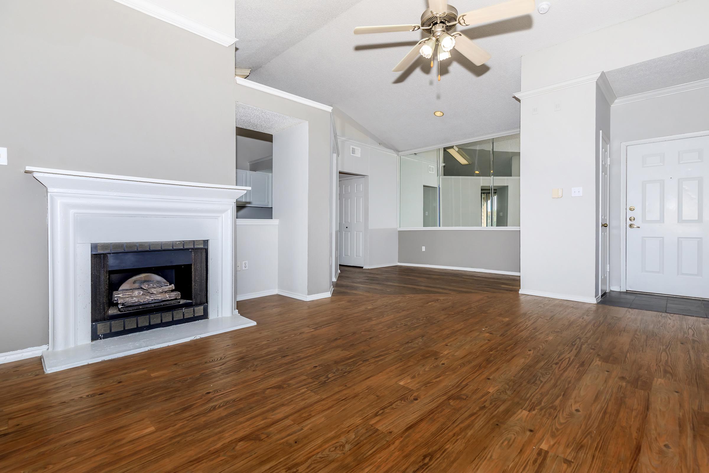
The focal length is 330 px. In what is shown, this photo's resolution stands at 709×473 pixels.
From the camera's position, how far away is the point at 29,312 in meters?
2.18

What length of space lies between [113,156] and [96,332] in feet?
4.17

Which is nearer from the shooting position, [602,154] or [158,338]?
[158,338]

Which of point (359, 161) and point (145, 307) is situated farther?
point (359, 161)

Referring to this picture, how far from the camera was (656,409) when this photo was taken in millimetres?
1535

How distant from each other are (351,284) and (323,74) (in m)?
3.27

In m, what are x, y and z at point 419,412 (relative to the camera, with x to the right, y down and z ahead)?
(0.30, 0.80, 1.50)

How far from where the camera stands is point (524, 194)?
4184 millimetres

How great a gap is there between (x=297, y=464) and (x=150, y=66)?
9.62 ft

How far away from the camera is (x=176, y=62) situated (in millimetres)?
2734

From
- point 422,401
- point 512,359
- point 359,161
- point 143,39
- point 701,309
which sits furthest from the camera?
point 359,161

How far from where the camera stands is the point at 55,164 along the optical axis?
7.34 feet

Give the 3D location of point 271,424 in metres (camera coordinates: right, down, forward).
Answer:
(-0.35, 0.80, 1.42)

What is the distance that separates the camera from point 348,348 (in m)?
2.30

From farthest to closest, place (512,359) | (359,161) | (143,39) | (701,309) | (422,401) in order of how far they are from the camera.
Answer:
(359,161)
(701,309)
(143,39)
(512,359)
(422,401)

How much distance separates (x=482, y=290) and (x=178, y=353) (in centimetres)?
371

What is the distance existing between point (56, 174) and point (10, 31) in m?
0.95

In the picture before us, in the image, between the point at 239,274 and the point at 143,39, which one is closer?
the point at 143,39

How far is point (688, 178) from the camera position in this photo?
399 cm

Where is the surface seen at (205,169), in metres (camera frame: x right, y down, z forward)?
(-1.31, -0.59, 2.92)

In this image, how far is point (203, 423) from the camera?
1.41m

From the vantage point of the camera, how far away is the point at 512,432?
135cm

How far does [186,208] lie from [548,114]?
13.5ft
